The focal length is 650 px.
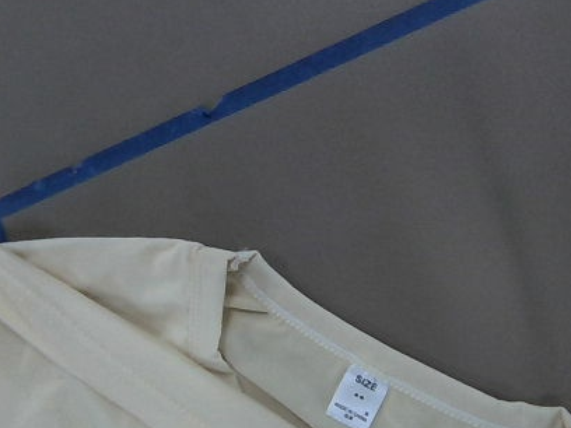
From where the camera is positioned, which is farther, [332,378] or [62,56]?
[62,56]

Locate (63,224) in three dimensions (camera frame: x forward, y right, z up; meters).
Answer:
(0.323, -0.110, -0.005)

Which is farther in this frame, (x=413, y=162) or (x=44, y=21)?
(x=44, y=21)

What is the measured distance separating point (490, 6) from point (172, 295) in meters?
0.194

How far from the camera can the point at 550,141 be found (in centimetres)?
27.4

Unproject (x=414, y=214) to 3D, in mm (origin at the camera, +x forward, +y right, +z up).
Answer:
(287, 58, 0)

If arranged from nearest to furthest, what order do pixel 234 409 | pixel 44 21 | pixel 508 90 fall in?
pixel 508 90 → pixel 234 409 → pixel 44 21

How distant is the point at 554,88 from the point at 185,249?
17.9cm

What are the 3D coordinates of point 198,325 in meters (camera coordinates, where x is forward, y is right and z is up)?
(0.305, -0.041, -0.052)

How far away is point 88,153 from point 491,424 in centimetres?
22.6

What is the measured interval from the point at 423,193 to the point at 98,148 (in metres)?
0.157

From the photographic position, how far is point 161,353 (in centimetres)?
30.8

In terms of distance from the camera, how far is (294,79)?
296mm

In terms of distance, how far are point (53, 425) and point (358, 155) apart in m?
0.198

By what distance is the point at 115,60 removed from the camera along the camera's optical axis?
1.033 feet

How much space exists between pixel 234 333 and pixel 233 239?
44 millimetres

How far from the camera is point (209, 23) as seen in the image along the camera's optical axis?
304mm

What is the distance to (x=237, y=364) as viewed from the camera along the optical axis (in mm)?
305

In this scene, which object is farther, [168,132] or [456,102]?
[168,132]

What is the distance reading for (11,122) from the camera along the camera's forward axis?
0.327m

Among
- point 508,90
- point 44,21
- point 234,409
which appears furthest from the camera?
point 44,21

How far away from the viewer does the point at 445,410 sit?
0.287 m

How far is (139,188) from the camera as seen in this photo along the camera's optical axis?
1.027 feet
